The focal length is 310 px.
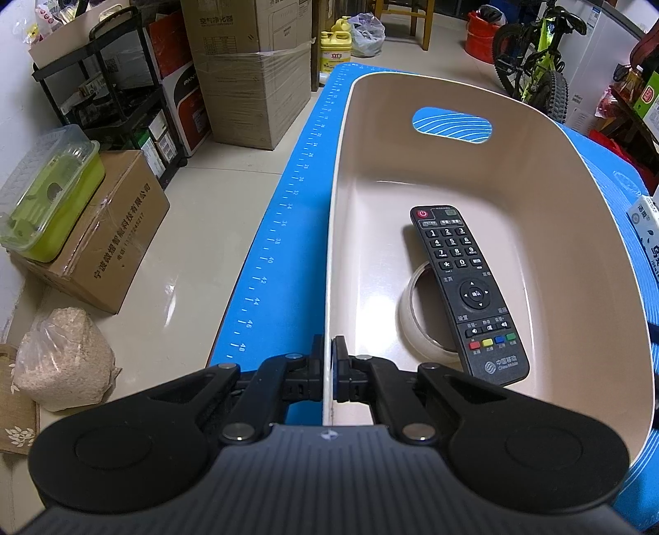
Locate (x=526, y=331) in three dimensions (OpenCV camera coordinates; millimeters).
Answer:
(173, 55, 227)

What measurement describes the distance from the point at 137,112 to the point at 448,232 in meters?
0.86

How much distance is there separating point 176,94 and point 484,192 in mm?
928

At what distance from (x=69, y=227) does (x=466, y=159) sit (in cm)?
79.8

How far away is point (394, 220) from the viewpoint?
283 mm

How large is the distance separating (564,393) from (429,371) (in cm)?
19.2

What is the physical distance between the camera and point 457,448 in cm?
5.0

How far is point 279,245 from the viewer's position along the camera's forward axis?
271 mm

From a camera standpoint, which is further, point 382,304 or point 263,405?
point 382,304

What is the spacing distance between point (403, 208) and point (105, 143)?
88.7 cm

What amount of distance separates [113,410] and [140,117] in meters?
0.91

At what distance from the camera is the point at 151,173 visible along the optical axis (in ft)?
2.41

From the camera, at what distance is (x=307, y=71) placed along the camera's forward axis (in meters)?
1.01

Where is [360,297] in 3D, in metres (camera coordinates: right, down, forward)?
(0.024, 0.023, 0.243)

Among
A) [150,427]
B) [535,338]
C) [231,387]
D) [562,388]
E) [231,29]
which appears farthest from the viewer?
[231,29]

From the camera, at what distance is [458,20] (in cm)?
211.0

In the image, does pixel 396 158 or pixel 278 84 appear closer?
pixel 396 158

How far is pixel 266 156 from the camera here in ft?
3.20

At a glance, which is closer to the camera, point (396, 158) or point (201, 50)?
point (396, 158)

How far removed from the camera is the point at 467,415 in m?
0.06

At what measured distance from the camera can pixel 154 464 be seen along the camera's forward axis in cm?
4.3

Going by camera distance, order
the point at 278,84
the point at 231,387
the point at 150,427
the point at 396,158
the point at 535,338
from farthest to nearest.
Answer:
1. the point at 278,84
2. the point at 396,158
3. the point at 535,338
4. the point at 231,387
5. the point at 150,427

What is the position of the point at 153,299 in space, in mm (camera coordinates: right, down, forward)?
(-469, 82, 717)
